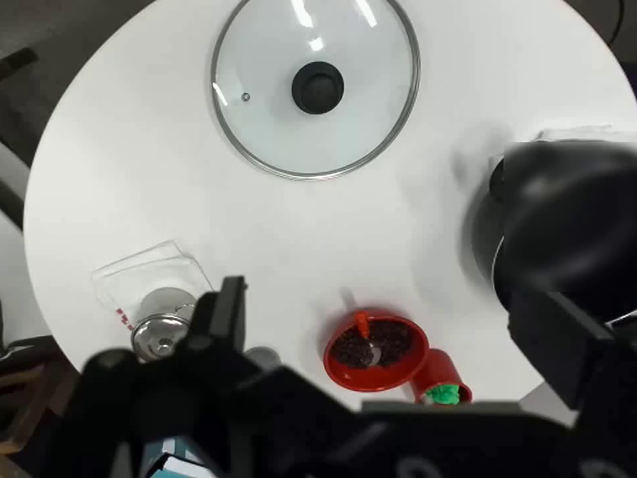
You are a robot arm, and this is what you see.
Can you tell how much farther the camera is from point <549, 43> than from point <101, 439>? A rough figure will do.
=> about 506 millimeters
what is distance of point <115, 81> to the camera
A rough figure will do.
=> about 566 millimeters
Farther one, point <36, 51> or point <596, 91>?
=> point <36, 51>
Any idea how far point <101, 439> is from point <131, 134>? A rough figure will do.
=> about 575 millimeters
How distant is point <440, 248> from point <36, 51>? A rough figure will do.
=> about 1124 millimeters
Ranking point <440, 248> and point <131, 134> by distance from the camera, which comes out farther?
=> point <440, 248>
